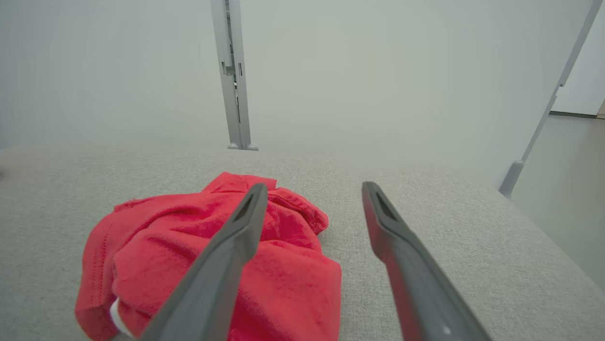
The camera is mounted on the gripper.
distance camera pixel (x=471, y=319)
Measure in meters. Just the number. 0.053
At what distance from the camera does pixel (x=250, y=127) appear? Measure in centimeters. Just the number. 80.4
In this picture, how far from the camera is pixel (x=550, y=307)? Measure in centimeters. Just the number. 21.2
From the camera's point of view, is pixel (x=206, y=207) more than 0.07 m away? Yes.
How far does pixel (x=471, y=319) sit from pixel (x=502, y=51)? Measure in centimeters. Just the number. 89.2
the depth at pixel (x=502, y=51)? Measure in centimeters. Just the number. 65.6
